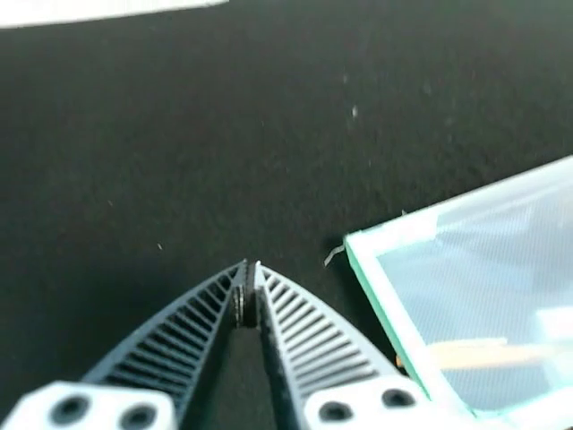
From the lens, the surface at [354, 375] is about 3.3 inches away.
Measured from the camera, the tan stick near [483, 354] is 8.5 inches away.
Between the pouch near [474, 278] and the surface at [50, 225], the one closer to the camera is the pouch near [474, 278].
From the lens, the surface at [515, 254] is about 9.5 inches away.
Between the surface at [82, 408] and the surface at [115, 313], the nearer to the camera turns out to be the surface at [82, 408].
